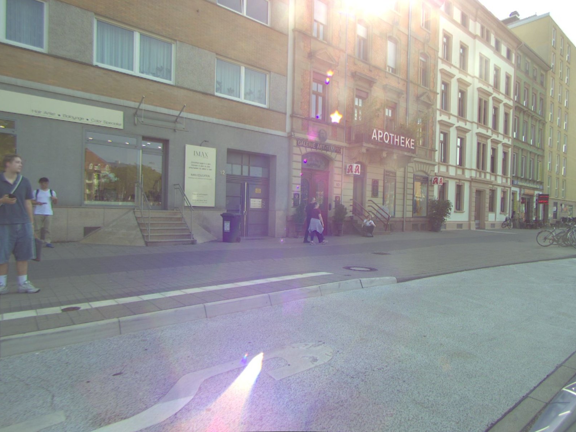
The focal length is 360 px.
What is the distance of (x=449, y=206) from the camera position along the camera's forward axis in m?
23.0

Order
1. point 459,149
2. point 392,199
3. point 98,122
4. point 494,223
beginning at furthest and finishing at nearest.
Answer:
point 494,223 > point 459,149 > point 392,199 > point 98,122

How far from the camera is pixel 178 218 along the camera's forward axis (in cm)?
1234

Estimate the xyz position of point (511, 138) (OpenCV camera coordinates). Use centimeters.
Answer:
(2048, -685, 3283)

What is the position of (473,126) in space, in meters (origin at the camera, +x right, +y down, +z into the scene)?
(14.48, -6.75, 27.89)

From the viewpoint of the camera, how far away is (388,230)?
21.2 m

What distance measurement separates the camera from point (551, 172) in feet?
132

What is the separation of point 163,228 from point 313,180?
828 centimetres

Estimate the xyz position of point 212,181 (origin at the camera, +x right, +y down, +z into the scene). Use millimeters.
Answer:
(-2947, -1268, 13883)

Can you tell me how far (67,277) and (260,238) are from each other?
9344mm

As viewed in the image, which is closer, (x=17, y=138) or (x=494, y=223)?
(x=17, y=138)

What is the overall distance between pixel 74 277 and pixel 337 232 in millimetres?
13526

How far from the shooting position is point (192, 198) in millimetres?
13389

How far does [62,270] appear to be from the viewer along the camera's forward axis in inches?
265

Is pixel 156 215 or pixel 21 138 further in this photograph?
pixel 156 215

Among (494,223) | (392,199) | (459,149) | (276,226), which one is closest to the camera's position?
(276,226)

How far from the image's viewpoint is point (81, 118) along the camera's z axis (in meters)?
11.0

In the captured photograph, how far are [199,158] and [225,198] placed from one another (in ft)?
7.15

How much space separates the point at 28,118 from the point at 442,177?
22.2m

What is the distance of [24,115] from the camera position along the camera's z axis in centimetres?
1018

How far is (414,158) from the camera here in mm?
21146

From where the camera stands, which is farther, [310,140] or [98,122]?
[310,140]

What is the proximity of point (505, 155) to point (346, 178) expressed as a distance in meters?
21.4
